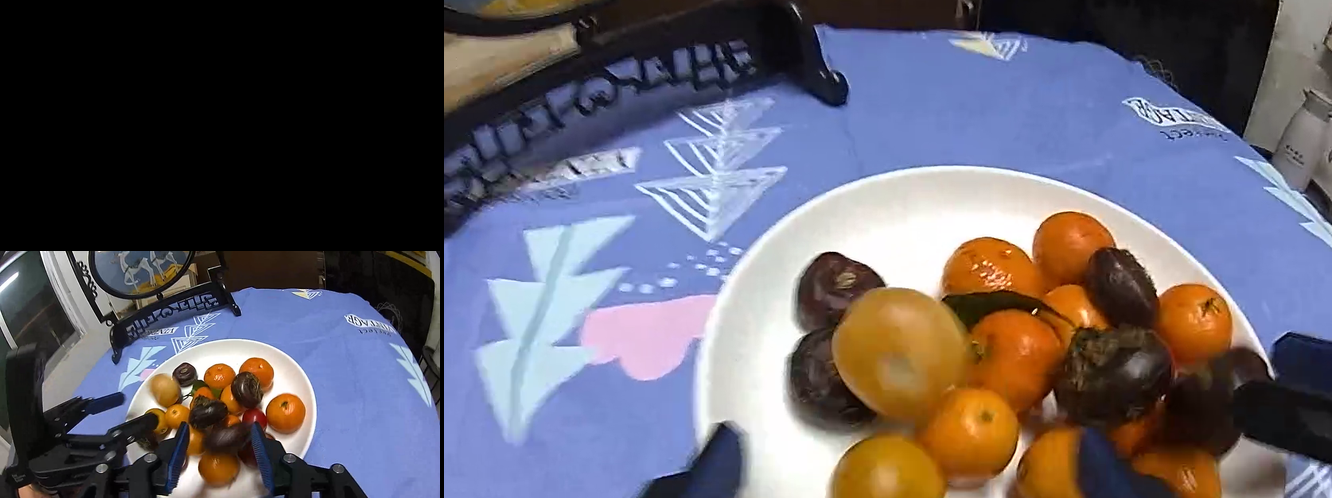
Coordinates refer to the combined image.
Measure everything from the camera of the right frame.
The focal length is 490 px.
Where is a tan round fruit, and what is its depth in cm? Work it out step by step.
Location: (902, 354)
Endpoints: (854, 302), (944, 395)
Span in pixels = √((944 - 854)² + (395 - 302)²) = 129 px
True span ≈ 4.2 cm
Distance = focal length × true span / span in pixels = 490 × 4.2 / 129 = 16.0 cm
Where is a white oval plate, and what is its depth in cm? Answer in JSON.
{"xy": [916, 201], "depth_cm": 26.2}
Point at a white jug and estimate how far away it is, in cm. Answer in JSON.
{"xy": [1309, 142], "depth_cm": 95.8}
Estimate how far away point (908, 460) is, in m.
0.146
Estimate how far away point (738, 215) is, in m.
0.284
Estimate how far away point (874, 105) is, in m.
0.398
